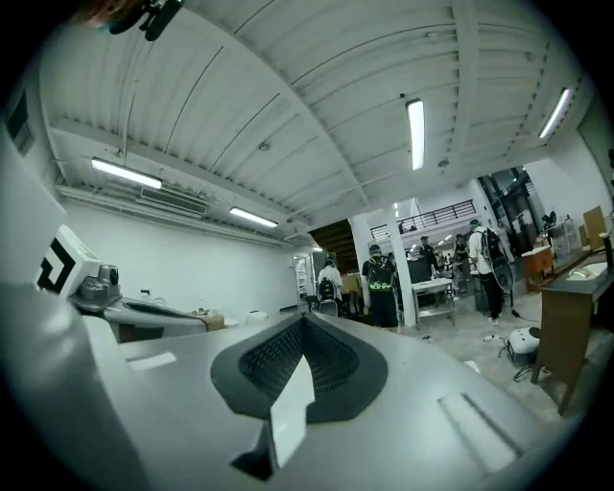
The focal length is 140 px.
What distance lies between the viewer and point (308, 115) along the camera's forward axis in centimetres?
120.7

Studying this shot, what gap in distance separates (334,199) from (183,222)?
327.1 cm

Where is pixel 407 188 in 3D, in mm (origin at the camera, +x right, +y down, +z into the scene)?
(2279, -1211, 2744)

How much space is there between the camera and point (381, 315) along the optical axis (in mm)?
2155

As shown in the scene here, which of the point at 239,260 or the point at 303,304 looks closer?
the point at 239,260

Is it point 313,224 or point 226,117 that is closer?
point 226,117

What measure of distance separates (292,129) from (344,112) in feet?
2.167

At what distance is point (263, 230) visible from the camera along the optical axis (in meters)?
4.328

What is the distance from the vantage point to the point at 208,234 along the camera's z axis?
126.81 inches

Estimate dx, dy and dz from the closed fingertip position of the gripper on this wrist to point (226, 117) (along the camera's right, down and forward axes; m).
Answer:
(-0.865, -1.457, 1.103)

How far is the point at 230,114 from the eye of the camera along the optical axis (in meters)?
1.189

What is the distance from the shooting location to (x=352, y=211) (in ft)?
11.028

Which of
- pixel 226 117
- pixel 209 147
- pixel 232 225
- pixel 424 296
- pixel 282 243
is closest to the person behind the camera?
pixel 226 117

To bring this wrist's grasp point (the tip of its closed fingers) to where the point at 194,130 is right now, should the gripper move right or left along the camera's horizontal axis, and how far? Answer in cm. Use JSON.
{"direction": "left", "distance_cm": 132.8}

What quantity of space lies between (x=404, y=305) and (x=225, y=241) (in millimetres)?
4350

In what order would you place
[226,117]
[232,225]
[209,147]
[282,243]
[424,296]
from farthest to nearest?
[282,243], [232,225], [424,296], [209,147], [226,117]

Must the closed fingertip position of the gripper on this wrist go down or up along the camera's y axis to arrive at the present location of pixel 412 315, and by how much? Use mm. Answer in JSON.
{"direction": "down", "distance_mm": 1312}

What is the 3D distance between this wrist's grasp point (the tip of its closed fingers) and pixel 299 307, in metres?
5.483

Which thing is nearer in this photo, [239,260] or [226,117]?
[226,117]

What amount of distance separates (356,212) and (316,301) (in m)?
2.280

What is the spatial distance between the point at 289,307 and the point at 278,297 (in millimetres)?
596

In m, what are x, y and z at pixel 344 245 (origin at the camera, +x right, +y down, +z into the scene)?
(1.272, 0.073, 4.532)

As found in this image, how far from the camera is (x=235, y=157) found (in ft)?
5.896

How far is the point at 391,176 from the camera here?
2.476m

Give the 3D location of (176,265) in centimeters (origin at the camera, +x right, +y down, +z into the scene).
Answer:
(-270.4, 47.2, 245.2)

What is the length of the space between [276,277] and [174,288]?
295.5 cm

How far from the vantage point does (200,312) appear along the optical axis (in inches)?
91.01
